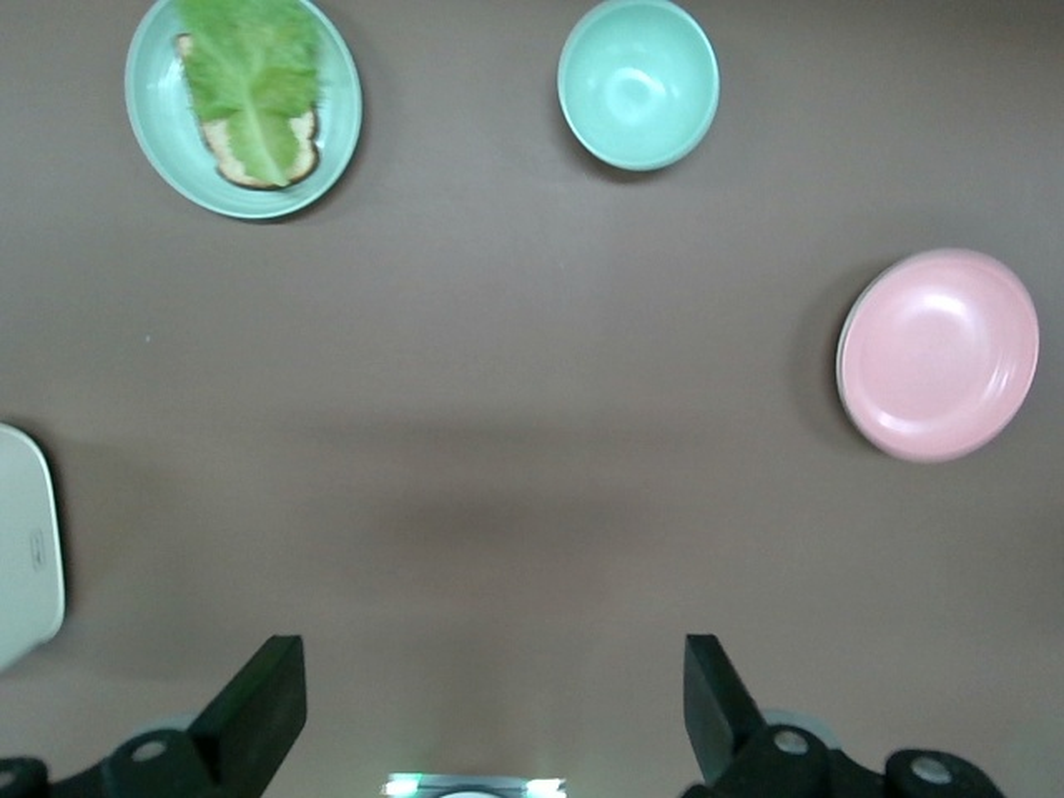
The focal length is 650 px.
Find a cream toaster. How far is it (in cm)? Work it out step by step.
Location: (25, 549)
Edge pixels: (33, 441), (33, 649)
Size in pixels = 649 - 441 = 208 px
Physical size ~ 20.6 cm
Distance = focal length * physical size / size in pixels = 650 * 20.6 / 208 = 64.4 cm
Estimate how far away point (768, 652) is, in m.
0.702
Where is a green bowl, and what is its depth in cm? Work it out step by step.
Location: (635, 82)
Edge pixels: (557, 86), (719, 86)
Size in pixels = 719 - 557 = 162 px
Physical size ~ 13.6 cm
Distance = focal length * physical size / size in pixels = 650 * 13.6 / 162 = 54.6 cm
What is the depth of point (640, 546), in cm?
67.3
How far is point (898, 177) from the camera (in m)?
0.607
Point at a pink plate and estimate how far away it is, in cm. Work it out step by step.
Location: (940, 353)
Edge pixels: (861, 432), (1016, 277)
Size in pixels = sqrt((1016 - 861)**2 + (432 - 277)**2) = 219 px
Physical size ~ 20.3 cm
Distance = focal length * physical size / size in pixels = 650 * 20.3 / 219 = 60.3 cm
